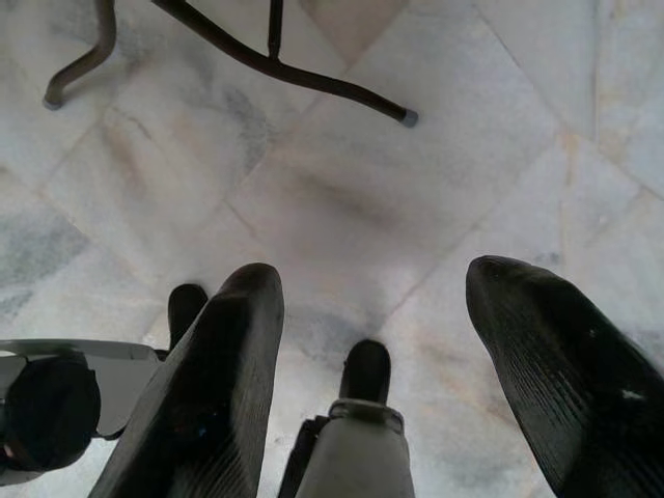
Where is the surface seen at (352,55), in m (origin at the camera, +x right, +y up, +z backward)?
(0.032, 0.318, -0.693)

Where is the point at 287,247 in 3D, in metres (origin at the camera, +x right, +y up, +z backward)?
(-0.071, 0.000, -0.671)

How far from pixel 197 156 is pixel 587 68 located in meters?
0.645

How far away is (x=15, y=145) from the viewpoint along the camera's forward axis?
0.736m

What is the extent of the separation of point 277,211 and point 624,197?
0.536 meters

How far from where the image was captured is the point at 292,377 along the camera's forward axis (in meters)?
0.652

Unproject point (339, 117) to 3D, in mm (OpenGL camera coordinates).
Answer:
(11, 211, -684)

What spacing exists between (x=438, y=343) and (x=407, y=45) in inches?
19.02

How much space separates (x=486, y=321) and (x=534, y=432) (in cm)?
2.5

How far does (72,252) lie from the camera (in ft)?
2.303

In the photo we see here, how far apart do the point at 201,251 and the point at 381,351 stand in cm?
32.6

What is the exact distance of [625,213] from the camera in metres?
0.640

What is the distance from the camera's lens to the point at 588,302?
0.234 feet

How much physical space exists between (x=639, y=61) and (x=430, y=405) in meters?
0.629

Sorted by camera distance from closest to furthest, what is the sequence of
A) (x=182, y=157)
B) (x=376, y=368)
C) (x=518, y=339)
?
(x=518, y=339), (x=376, y=368), (x=182, y=157)

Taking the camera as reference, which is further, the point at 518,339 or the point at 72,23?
the point at 72,23

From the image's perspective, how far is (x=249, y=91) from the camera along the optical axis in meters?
0.702

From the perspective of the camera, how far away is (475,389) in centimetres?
62.9

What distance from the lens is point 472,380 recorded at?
0.630 meters

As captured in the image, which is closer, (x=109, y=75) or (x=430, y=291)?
(x=430, y=291)

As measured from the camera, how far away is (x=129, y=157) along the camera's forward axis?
2.331ft

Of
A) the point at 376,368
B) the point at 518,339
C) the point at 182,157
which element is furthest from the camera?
the point at 182,157

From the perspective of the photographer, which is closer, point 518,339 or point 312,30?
point 518,339
